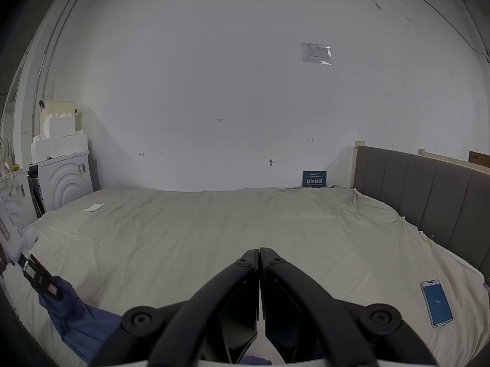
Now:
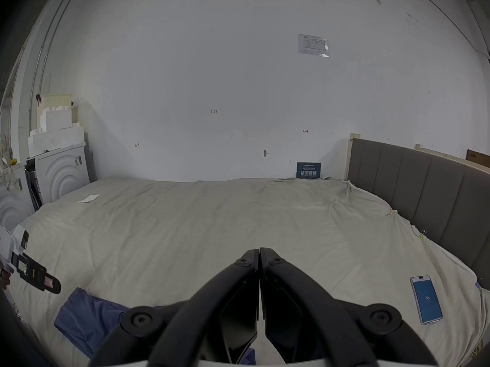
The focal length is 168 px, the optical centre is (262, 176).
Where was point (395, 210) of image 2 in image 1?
[403, 217]
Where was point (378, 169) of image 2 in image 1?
[384, 176]
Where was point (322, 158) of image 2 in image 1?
[328, 167]
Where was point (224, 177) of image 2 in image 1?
[229, 186]
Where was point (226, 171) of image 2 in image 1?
[232, 181]
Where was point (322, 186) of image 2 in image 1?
[329, 195]
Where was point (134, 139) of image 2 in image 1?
[138, 148]
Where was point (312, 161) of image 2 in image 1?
[318, 170]
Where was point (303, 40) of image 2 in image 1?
[306, 48]
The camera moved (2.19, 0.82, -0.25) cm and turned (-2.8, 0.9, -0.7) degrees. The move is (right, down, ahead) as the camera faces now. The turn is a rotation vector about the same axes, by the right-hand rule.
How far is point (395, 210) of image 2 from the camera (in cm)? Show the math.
Match in image 1: (403, 217)
Lens distortion: too large to triangulate
Depth by eye ≈ 55.1 cm
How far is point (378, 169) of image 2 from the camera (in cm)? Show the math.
Match in image 1: (384, 176)
Lens distortion: too large to triangulate
Depth by eye ≈ 72.3 cm
